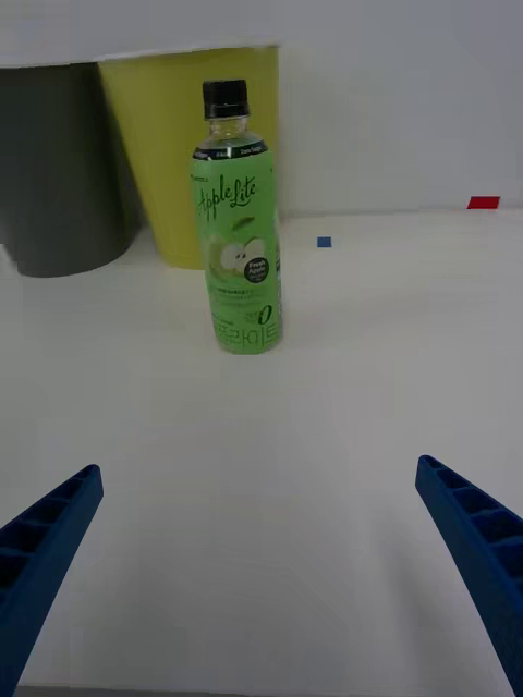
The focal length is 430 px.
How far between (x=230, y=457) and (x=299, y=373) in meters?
0.101

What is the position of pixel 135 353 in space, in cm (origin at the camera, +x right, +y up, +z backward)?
(-11.1, -0.2, -39.1)

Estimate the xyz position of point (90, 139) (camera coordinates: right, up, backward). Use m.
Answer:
(-0.194, 0.247, -0.494)

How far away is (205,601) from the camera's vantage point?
0.206 m

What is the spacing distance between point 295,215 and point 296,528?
1.761 feet

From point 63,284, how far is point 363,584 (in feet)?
1.572

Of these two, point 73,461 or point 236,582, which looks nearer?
point 236,582

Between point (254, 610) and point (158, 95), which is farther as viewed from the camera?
point (158, 95)

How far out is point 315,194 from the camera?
2.132ft

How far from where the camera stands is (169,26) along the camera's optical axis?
536 mm

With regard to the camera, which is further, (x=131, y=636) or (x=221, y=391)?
(x=221, y=391)

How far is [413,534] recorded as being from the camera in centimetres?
22.6

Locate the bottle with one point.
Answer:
(236,223)

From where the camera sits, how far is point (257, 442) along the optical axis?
0.949 ft

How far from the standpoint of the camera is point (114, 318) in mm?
450

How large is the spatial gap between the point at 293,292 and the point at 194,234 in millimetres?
140

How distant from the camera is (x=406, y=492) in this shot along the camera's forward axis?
0.248 metres

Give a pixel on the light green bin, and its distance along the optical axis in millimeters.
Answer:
(173, 132), 432 millimeters

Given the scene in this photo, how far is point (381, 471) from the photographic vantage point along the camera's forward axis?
26.2cm
